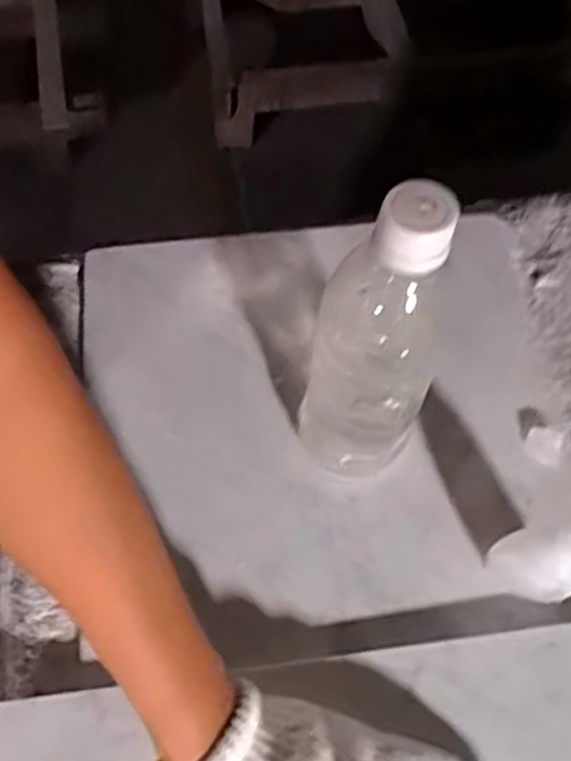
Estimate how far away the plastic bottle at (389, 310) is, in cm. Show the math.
Opposite edges: (408, 179), (351, 476)
Real span ≈ 15.6 cm
Apparent span = √((408 − 351)² + (476 − 179)²) = 302 px
Focal length ≈ 770 px
Depth = focal length × real span / apparent span = 770 × 15.6 / 302 = 39.8 cm
